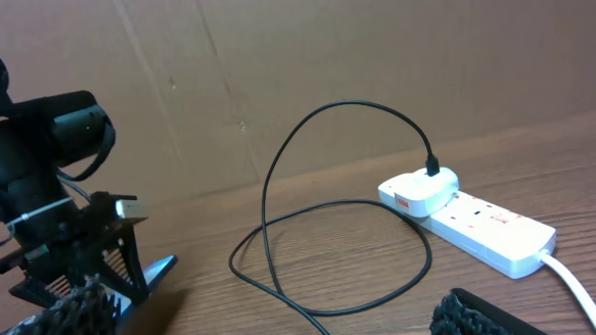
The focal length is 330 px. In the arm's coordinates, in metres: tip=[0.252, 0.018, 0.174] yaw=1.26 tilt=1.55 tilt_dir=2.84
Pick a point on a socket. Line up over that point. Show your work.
Socket: pixel (480, 219)
Where the gripper would land: below the image
Offset right in the image ~ 0.161 m
Offset up in the image ~ 0.220 m
Image right, in the arm's axes = (cos(yaw), sin(yaw)) = (cos(1.26), sin(1.26)) = (0.306, 0.952)
Image up, in the arm's axes = (-sin(yaw), cos(yaw)) = (-0.952, 0.306)
Move = offset right * image right + offset up * image up = 0.161 * (0.306, 0.952) + 0.220 * (-0.952, 0.306) = (-0.160, 0.221) m
New position = tip + move = (0.252, 0.018) + (-0.160, 0.221) = (0.092, 0.239) m
Length of the move = sqrt((-0.160)**2 + 0.221**2) = 0.273 m
Lined up before moving (within 0.02 m)? 0.273 >= 0.02, so no
